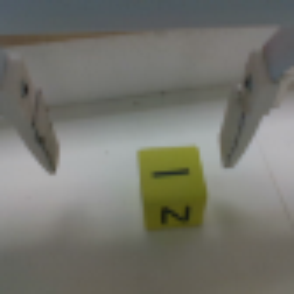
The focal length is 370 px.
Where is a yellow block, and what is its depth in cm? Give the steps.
Pixel: (173, 183)
Endpoints: (173, 148), (173, 225)
Span in pixels = 225 - 148 = 77 px
True span ≈ 4.3 cm
Distance from the camera = focal length · true span / span in pixels = 370 · 4.3 / 77 = 20.7 cm
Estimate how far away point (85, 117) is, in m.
0.267
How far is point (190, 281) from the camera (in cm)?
19.8
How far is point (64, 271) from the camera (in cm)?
20.3
